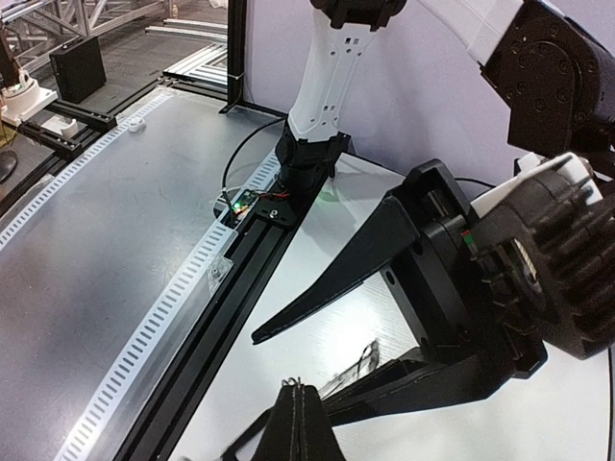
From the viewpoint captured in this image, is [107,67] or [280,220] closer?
[280,220]

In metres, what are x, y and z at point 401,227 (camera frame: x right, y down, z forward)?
(0.038, -0.001, 0.119)

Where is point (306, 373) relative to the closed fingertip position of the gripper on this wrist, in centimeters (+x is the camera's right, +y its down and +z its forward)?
(0.9, 13.1, 30.5)

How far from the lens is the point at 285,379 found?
39.0 cm

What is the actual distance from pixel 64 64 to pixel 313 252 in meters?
2.473

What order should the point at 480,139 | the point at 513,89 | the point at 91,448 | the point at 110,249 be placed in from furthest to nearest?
the point at 480,139 → the point at 110,249 → the point at 91,448 → the point at 513,89

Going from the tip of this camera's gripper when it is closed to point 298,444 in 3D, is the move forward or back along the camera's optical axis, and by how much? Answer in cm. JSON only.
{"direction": "back", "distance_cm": 2.9}

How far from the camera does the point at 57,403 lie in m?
0.312

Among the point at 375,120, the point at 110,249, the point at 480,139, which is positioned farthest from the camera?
the point at 375,120

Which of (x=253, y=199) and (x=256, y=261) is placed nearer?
(x=256, y=261)

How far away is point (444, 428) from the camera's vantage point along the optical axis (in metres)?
0.360

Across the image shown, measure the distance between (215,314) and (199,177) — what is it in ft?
0.905

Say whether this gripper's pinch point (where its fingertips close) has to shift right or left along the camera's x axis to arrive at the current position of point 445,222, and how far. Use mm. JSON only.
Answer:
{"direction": "right", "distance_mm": 56}

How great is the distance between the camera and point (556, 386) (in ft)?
1.307

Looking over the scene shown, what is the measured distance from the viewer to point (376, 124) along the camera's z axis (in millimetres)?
657

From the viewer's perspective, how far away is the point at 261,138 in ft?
2.240

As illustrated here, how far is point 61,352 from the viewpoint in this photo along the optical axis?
35.5 cm

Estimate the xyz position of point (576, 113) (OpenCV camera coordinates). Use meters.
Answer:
(0.121, -0.051, 0.102)

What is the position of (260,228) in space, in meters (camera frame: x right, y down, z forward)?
(-0.062, -0.005, 0.536)

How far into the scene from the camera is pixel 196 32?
101.3 cm

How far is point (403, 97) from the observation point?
0.590 meters

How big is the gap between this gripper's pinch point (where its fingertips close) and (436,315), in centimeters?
7.9

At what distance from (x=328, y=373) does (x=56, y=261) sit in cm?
45.8

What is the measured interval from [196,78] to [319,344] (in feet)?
2.503

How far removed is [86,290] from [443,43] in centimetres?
71.3

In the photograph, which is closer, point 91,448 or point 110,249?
point 91,448

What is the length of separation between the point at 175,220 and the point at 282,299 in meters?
0.223
